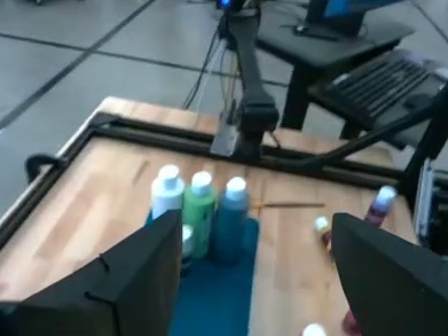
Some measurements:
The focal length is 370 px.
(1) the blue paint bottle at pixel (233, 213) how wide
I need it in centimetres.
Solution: 5.3
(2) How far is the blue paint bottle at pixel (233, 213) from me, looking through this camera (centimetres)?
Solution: 59.7
